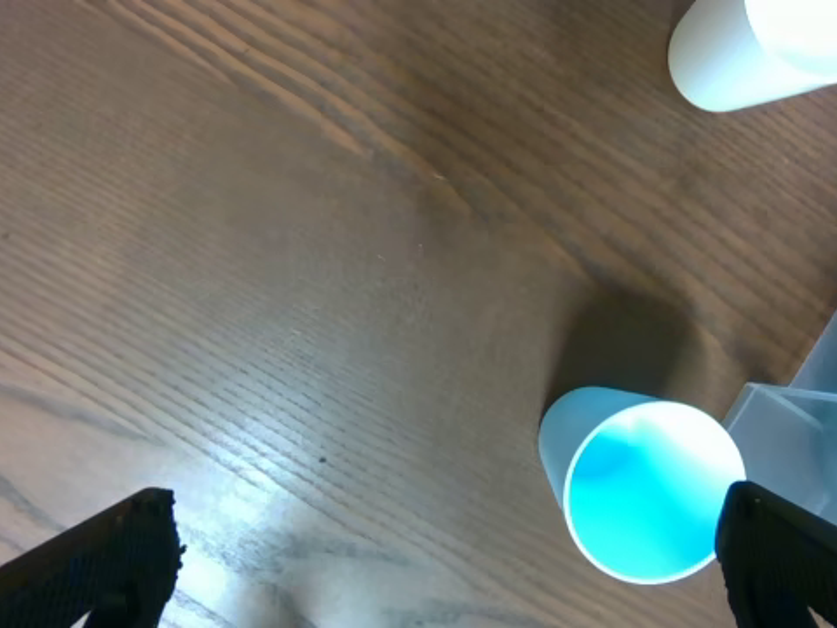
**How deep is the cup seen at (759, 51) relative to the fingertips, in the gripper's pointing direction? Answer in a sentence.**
Only counting the approach direction, the cup seen at (759, 51) is forward of the fingertip plane by 176 mm.

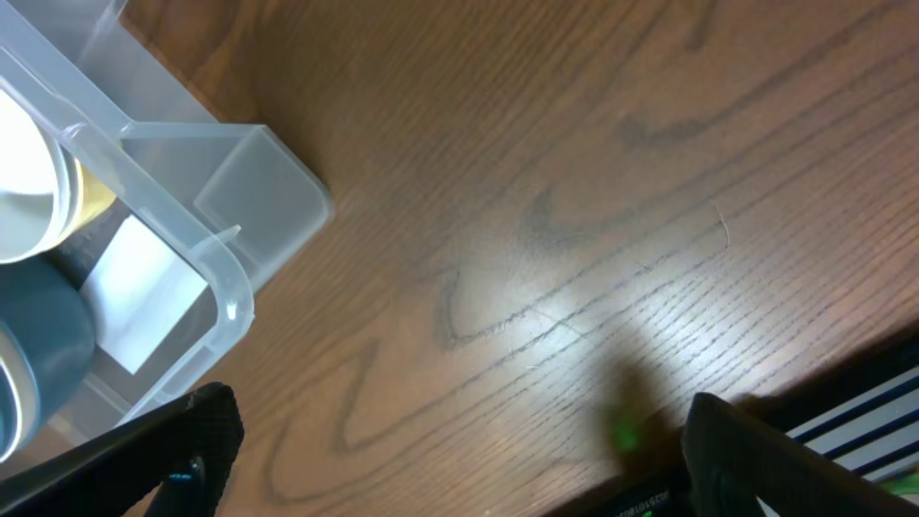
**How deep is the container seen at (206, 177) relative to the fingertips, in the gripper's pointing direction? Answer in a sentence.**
Only counting the approach direction, the container seen at (206, 177) is forward of the fingertip plane by 218 mm.

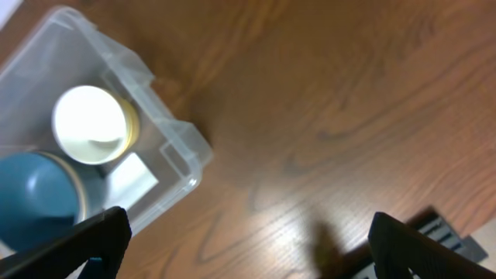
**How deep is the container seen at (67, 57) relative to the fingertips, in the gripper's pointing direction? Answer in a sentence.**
Only counting the approach direction, the container seen at (67, 57) is forward of the fingertip plane by 300 mm.

